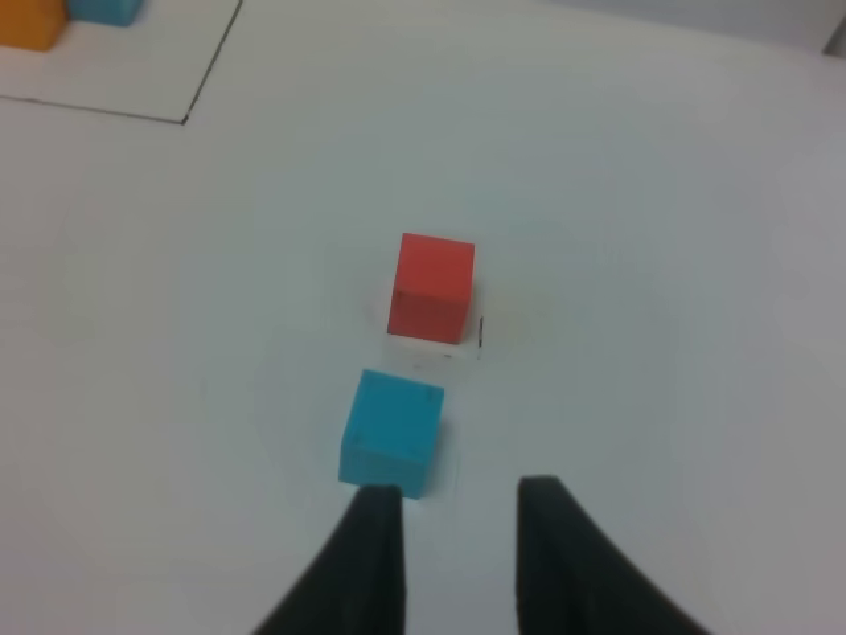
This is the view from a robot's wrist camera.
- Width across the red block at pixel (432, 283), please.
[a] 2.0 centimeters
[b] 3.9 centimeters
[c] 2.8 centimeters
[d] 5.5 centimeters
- [b] 3.9 centimeters
